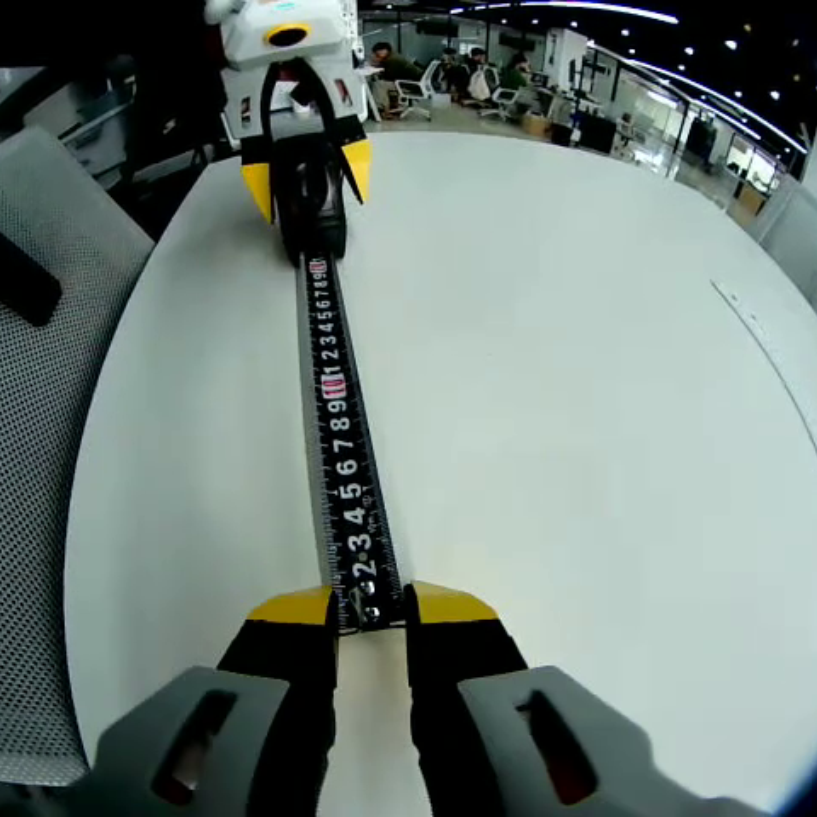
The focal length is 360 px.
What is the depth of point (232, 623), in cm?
12.0
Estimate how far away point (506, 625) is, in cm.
11.4
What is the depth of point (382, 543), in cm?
12.2
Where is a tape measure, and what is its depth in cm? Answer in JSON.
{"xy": [346, 492], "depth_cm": 13.4}
